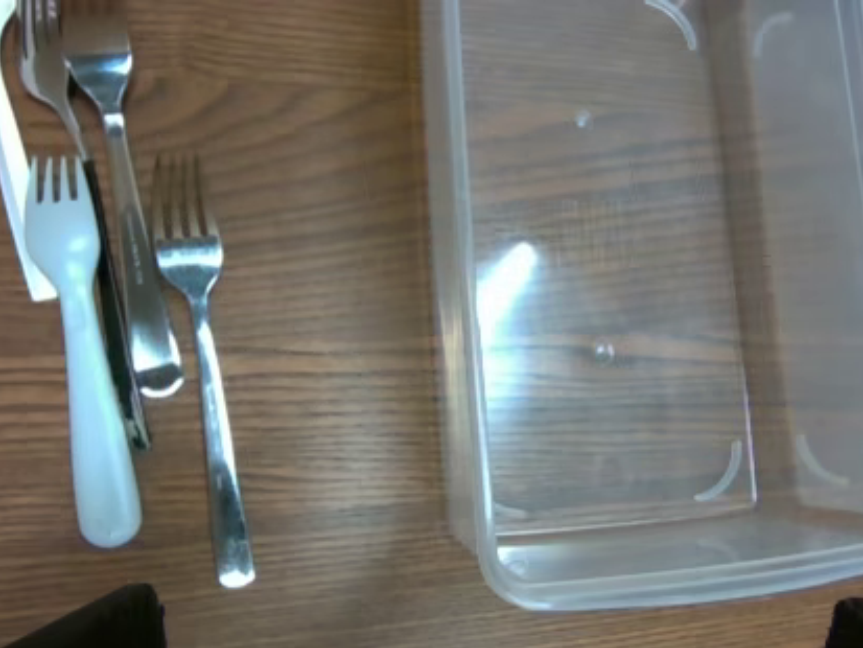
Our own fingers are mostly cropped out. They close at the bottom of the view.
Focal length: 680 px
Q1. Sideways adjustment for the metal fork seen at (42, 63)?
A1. It's 18.5 cm left.

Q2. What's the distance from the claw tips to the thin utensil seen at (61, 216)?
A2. 25.9 cm away.

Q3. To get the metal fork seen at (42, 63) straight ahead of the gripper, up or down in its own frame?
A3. It's up.

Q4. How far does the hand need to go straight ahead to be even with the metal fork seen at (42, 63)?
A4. Approximately 23.2 cm.

